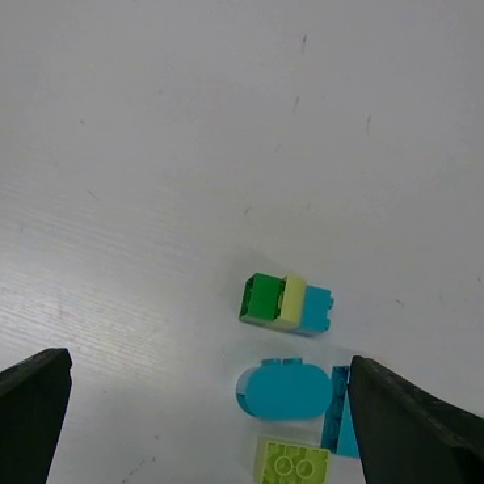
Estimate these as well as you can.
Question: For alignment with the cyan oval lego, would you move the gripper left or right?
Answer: right

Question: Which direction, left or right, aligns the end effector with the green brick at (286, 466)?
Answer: right

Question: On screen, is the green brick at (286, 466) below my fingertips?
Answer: Yes.

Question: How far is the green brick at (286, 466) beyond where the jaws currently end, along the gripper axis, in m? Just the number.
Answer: 0.06

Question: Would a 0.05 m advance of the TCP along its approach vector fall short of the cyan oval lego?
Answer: Yes.

